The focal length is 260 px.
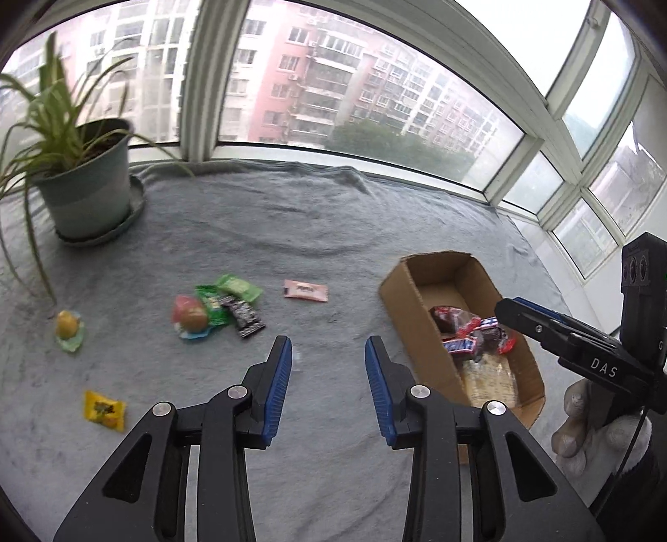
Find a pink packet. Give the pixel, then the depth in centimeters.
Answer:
[305,290], 29.2 centimeters

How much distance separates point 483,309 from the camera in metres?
0.35

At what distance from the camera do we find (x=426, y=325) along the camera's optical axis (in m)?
0.25

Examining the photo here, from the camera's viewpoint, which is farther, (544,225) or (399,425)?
(544,225)

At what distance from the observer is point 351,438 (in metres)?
0.20

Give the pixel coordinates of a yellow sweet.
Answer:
[68,327]

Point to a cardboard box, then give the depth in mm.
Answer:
[401,308], 289 mm

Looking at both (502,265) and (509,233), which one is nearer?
(502,265)

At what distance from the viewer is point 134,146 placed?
1.045ft

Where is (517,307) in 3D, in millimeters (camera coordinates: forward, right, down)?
(143, 126, 24)

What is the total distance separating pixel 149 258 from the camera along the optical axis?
242mm

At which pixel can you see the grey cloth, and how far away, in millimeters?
(292,224), 357 millimeters

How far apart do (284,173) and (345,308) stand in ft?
0.90

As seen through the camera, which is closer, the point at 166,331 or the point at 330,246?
the point at 166,331

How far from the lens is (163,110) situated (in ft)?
0.98

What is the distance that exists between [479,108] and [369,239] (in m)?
0.50

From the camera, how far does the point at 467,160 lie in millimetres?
641

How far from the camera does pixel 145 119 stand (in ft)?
0.96

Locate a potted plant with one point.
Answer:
(88, 195)

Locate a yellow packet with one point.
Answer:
(103, 410)

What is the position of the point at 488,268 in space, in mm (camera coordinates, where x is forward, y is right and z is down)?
(495, 340, -7)

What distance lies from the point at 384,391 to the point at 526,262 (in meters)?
0.80

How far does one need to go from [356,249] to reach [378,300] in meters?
0.09
